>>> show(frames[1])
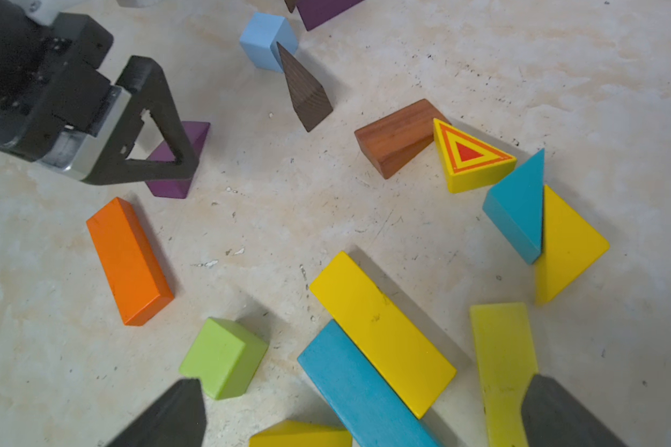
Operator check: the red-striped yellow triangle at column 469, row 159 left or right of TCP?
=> Right.
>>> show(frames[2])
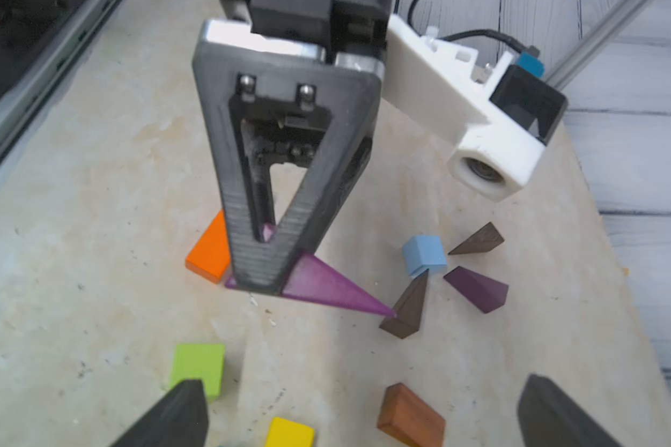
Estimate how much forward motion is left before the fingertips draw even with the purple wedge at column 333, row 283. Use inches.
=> 1.6 inches.
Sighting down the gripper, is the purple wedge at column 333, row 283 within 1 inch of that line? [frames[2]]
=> Yes.
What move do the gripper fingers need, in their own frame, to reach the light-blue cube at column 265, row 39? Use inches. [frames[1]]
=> Left by 3.1 inches, up by 2.2 inches, forward by 8.9 inches.
